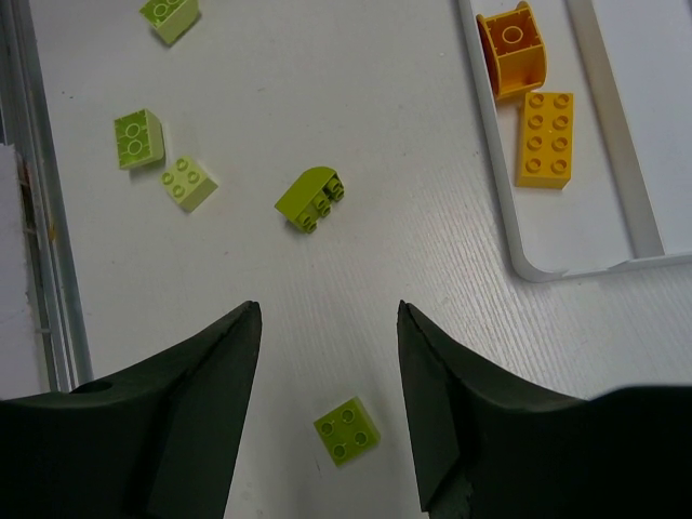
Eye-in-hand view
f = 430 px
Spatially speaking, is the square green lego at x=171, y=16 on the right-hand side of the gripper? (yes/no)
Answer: No
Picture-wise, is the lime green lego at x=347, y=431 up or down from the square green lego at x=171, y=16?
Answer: Down
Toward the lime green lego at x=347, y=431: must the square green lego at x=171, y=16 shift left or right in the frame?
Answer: Right
